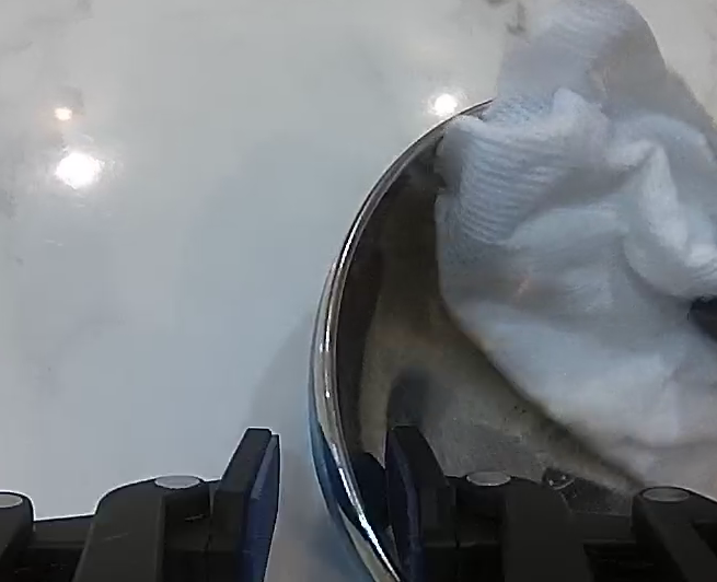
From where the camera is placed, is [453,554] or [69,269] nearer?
[453,554]

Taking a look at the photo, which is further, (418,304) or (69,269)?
(69,269)

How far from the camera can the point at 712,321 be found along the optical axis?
0.165 metres

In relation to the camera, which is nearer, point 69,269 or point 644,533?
point 644,533

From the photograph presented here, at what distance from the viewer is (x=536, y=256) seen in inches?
6.51

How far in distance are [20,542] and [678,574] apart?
7.5 cm

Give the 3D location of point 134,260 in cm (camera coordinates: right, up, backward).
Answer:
(-5.8, 0.8, -20.6)

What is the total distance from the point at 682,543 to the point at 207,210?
162 mm

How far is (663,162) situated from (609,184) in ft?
0.044

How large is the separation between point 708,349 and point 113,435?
0.455 ft

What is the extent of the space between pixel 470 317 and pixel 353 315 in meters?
0.025

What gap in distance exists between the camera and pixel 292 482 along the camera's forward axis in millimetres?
193

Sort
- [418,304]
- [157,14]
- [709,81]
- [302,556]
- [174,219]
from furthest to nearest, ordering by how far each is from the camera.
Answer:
[709,81] > [157,14] > [174,219] > [302,556] > [418,304]

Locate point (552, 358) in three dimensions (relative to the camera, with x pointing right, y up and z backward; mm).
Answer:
(40, -14, -165)

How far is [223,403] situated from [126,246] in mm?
49

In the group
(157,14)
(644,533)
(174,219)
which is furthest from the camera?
(157,14)

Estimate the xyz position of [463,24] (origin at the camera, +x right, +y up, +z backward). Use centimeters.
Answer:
(3.7, 9.4, -27.6)

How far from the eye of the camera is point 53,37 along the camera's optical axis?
0.754ft

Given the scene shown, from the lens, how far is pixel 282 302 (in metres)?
0.212

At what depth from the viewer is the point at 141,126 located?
224mm

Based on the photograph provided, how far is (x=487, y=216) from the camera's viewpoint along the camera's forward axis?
0.162 meters

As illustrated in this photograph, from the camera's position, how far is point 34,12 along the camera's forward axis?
23.3cm

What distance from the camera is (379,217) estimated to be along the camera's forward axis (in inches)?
6.28
